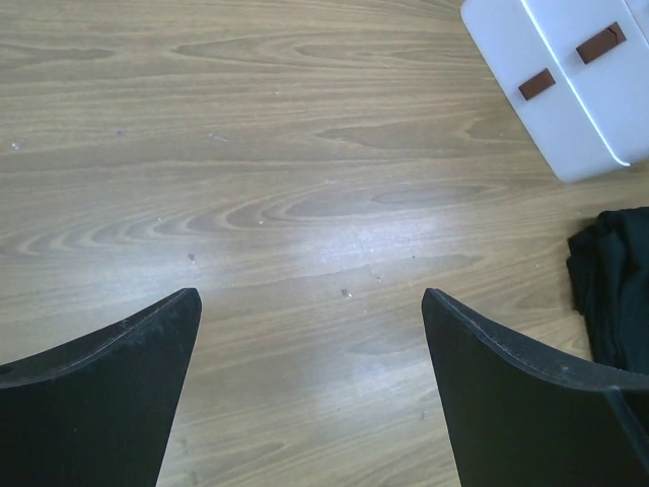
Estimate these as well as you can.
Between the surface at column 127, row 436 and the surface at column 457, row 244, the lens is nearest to the surface at column 127, row 436.
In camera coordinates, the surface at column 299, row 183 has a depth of 15.7 in.
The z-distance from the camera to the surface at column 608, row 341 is 18.7 in.
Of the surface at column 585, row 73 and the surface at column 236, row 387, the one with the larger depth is the surface at column 585, row 73.
